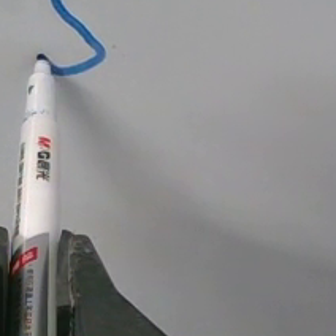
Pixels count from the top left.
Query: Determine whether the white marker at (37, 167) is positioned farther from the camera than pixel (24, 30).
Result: Nope.
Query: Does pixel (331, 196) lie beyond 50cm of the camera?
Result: Nope.
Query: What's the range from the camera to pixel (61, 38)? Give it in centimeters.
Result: 19.8cm.
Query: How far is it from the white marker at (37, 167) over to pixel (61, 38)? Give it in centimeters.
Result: 5.9cm.
